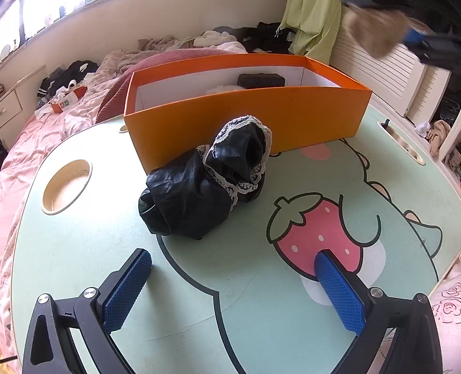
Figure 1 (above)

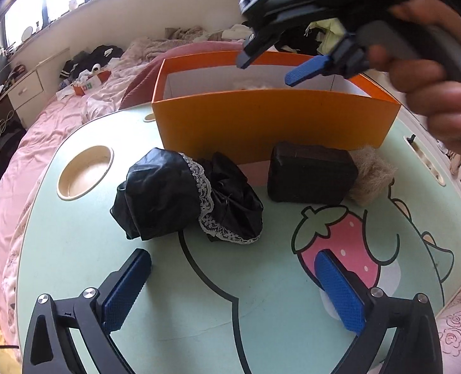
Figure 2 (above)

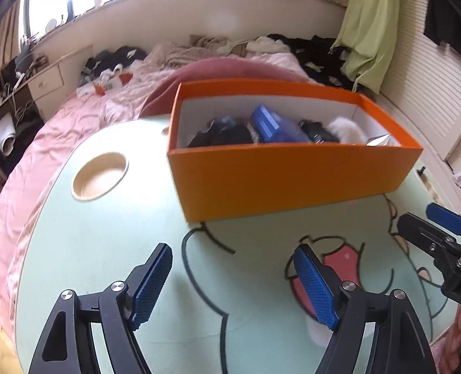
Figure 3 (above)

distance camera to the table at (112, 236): 13.8 cm
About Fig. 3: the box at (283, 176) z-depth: 12.6 cm
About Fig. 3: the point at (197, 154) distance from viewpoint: 10.4 cm
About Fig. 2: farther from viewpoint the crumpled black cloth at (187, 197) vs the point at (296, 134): The point at (296, 134)
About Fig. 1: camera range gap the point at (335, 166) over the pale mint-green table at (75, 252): 6.3 cm
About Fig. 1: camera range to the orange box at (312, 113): 15.5 cm
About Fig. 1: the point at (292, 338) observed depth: 7.9 cm
